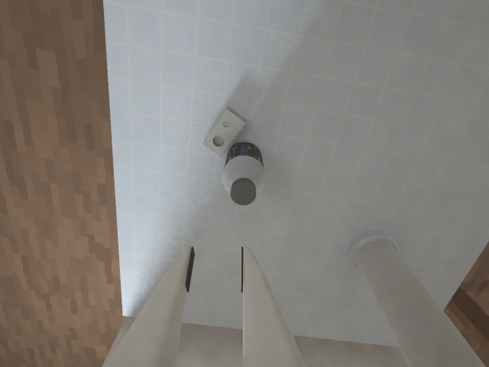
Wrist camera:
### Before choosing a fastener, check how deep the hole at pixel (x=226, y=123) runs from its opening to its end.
about 0.5 centimeters

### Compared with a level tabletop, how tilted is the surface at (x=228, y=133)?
about 0 degrees

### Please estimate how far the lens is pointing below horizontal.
about 66 degrees

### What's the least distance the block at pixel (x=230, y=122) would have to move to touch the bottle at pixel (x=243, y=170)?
about 0.5 centimeters

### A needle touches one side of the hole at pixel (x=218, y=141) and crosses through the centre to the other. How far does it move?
about 1.7 centimeters

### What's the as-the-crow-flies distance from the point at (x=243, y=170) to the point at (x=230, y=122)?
about 10.1 centimeters

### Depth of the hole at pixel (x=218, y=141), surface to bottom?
about 1.3 centimeters

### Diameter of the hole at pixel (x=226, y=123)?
about 1.0 centimeters

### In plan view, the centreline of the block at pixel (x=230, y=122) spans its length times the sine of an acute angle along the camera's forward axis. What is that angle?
about 54 degrees

